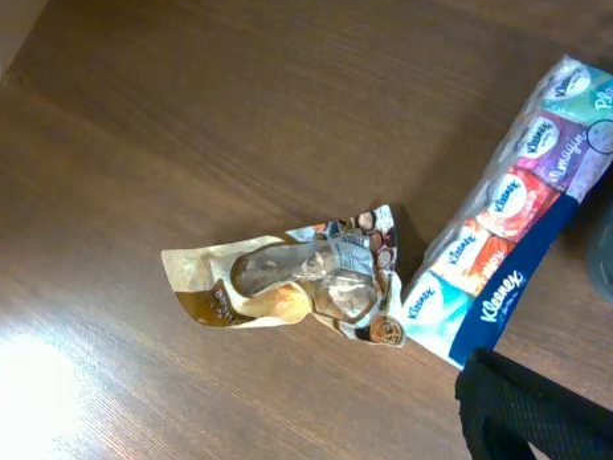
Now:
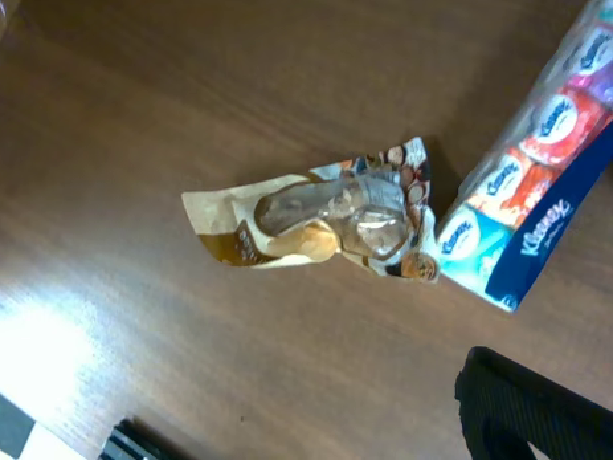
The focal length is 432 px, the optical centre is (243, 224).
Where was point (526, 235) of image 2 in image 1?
[485, 302]
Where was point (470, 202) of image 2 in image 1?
[434, 269]
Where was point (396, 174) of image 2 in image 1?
[366, 238]
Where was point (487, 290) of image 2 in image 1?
[451, 354]
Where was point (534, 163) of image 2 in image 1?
[490, 235]
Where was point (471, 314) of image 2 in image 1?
[437, 377]
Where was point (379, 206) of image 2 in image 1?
[349, 270]
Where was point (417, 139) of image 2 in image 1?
[385, 207]
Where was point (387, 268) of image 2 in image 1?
[356, 331]
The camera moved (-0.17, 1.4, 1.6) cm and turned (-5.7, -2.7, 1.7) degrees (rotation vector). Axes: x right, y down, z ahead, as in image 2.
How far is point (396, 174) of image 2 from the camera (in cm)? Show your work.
Same point in image 1: (366, 238)
Lens distortion: small
Corrected for the turn = (366, 238) rotated by (5.7, 2.7, -1.7) degrees = (388, 191)
Disparity in y = 191 - 174 = 17 px
Pixels from centre = 191 - 224 = -33 px
Depth = (focal length * move down - pixels from centre * move ahead) / disparity = (432 * 1.4 - (-33) * 1.6) / 17 = (604.8 - (-52.8)) / 17 = 657.6 / 17 = 38.7 cm
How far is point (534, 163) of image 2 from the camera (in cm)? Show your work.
Same point in image 1: (490, 235)
Lens distortion: small
Corrected for the turn = (490, 235) rotated by (5.7, 2.7, -1.7) degrees = (518, 184)
Disparity in y = 184 - 163 = 21 px
Pixels from centre = 184 - 224 = -40 px
Depth = (focal length * move down - pixels from centre * move ahead) / disparity = (432 * 1.4 - (-40) * 1.6) / 21 = (604.8 - (-64)) / 21 = 668.8 / 21 = 31.8 cm
